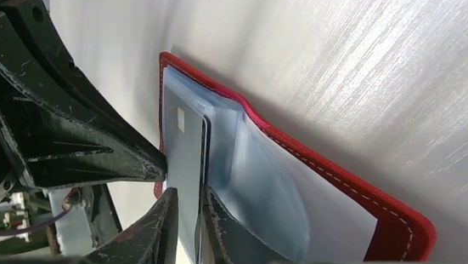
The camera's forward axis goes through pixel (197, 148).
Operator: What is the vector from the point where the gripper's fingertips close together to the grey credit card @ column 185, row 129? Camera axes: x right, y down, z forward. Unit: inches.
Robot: (-0.1, -1.2, 0.3)
